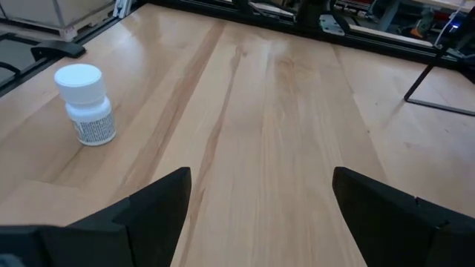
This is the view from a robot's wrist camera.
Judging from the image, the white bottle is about 7 cm long.
